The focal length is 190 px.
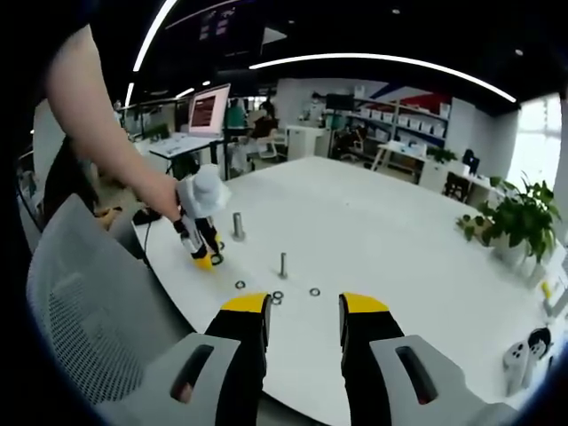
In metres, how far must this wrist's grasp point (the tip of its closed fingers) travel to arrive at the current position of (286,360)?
0.17

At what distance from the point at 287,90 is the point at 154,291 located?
6.48 metres

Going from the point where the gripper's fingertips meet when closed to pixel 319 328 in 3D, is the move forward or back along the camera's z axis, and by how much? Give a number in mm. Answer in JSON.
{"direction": "forward", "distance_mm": 125}

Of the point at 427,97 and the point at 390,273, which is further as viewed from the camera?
the point at 427,97

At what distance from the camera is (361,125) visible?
15.022 ft

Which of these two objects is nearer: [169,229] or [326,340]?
[326,340]

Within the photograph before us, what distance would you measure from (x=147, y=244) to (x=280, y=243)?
0.36 meters

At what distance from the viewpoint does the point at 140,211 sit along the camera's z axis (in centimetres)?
44.6

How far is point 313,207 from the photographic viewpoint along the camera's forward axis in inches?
24.05

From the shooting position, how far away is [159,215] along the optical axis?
0.48m

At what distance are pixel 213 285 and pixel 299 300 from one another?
0.532ft

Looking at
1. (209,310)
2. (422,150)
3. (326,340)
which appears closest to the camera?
(326,340)

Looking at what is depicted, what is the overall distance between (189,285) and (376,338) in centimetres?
34.7

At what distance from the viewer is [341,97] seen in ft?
11.29

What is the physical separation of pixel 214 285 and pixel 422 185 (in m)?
2.91

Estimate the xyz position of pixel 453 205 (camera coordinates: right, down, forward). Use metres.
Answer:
(0.866, -0.034, 0.764)

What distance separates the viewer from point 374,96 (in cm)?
414.5

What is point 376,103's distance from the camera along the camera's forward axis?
4.14 metres

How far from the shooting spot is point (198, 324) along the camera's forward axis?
231mm

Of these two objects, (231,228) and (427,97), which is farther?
(427,97)

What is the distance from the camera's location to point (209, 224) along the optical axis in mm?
348

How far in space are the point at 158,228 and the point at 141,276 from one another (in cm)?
20.3

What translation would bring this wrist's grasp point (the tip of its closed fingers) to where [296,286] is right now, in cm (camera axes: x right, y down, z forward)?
(-1.1, 8.3, 20.2)

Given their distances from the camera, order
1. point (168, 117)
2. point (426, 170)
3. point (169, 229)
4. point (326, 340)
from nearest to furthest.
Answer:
point (326, 340), point (169, 229), point (426, 170), point (168, 117)

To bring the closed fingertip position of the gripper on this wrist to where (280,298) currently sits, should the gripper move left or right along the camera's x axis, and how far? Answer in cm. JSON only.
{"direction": "left", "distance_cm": 4.0}

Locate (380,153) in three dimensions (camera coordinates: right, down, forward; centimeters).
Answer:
(137.9, -96.6, 277.6)

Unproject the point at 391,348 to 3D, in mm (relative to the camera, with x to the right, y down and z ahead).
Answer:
(36, 52, 50)
